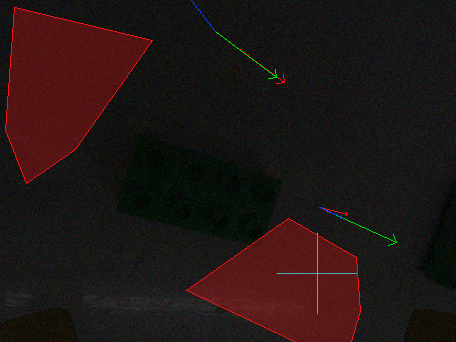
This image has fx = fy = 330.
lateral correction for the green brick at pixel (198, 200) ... left
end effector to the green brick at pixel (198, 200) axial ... 2.1 in
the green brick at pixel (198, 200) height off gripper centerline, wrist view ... 0.6 in up
